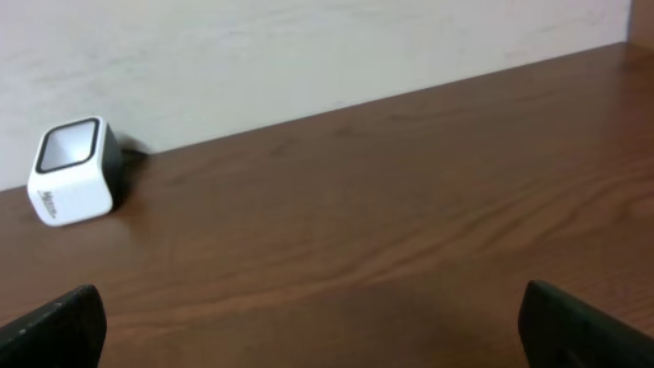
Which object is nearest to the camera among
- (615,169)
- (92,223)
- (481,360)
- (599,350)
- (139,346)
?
(599,350)

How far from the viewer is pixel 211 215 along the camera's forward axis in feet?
1.435

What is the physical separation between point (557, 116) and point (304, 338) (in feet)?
1.267

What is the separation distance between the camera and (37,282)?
393mm

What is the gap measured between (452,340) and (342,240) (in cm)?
12.9

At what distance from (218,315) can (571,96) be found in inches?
18.98

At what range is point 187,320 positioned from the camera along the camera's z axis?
320 millimetres

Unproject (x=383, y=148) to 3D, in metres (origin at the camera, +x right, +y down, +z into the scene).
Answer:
(0.066, -0.042, 0.491)

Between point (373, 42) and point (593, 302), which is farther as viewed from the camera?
point (373, 42)

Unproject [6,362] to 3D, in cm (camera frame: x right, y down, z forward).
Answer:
(-5.1, 2.8, 6.4)

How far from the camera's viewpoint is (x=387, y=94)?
61.3cm

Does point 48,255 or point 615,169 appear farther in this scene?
point 48,255

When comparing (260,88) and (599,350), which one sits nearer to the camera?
(599,350)

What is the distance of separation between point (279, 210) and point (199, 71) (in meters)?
0.253

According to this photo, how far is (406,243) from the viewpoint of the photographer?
35.2cm

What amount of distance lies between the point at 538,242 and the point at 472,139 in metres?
0.174

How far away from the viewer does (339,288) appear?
1.057 feet

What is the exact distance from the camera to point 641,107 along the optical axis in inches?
18.32

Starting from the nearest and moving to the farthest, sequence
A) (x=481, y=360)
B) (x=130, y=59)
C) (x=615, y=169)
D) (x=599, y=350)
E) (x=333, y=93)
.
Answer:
(x=599, y=350), (x=481, y=360), (x=615, y=169), (x=130, y=59), (x=333, y=93)

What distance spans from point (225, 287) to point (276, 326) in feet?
0.217

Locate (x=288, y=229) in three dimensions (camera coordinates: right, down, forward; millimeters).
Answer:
(-37, 43, 394)

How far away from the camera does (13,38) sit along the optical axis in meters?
0.490

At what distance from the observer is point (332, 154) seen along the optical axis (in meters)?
0.500
